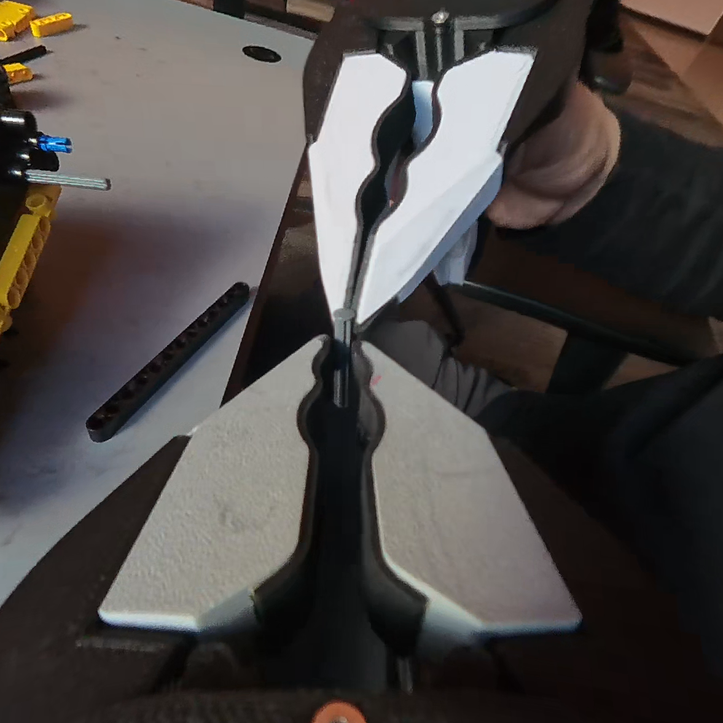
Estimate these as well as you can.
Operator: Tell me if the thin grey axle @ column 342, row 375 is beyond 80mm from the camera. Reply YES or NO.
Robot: YES
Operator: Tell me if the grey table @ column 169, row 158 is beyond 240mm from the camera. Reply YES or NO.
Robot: YES
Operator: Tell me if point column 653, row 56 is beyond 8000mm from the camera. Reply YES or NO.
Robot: NO
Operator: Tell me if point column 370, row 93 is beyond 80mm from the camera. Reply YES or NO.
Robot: YES
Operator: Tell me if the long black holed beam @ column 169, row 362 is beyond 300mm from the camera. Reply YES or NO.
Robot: NO
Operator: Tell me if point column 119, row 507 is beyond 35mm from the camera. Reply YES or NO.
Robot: YES
